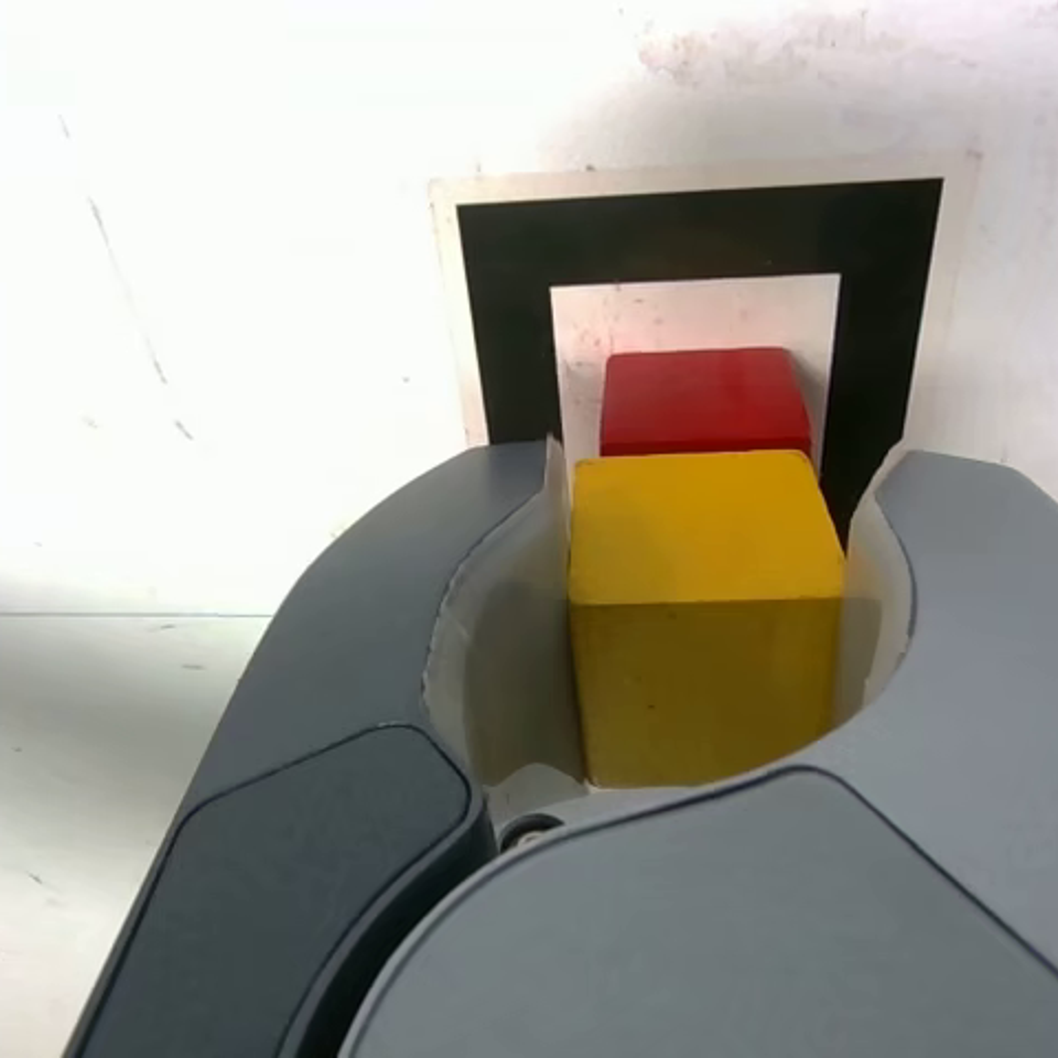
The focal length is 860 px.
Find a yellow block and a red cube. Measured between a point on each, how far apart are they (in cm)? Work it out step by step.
Yellow block: pixel (706, 556), depth ≈ 12.3 cm
Red cube: pixel (699, 397), depth ≈ 17.6 cm
Offset in the image plane ≈ 3.2 cm
Depth offset = 17.6 - 12.3 = 5.3 cm
Straight-line distance = √(offset in the image plane² + depth offset²) = √(3.2² + 5.3²) = 6.2 cm
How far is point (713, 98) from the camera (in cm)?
16.3
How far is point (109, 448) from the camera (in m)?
0.219
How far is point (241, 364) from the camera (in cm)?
20.3
